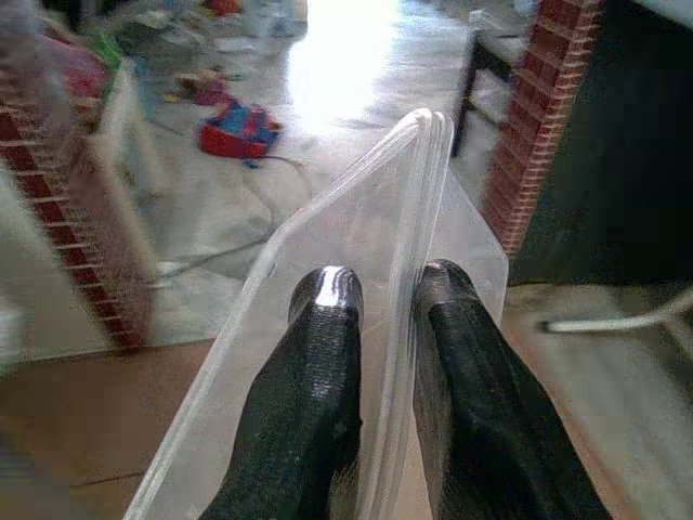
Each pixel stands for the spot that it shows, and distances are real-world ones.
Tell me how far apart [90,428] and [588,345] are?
3.349 feet

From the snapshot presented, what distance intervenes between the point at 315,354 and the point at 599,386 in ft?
3.275

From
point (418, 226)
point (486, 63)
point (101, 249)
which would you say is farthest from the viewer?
point (486, 63)

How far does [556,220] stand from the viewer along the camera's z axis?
37.15 inches

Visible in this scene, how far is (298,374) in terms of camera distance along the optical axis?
62mm

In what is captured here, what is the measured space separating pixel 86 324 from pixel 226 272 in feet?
1.078

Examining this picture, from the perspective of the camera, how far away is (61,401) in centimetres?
84.6

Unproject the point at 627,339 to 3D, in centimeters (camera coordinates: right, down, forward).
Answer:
(61.7, 18.8, 96.4)

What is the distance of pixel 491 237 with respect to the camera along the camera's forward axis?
0.435 feet

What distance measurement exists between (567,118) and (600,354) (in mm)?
501

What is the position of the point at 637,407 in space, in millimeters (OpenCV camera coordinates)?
(568, 301, 858)

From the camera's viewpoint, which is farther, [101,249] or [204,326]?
[204,326]

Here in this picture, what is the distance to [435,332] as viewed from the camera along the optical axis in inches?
2.86

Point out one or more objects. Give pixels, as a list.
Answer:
- clear flat plastic container (357, 271)

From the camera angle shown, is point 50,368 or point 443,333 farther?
point 50,368

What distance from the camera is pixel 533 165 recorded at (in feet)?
2.841

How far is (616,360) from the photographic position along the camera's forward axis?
927mm

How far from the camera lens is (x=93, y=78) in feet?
3.043
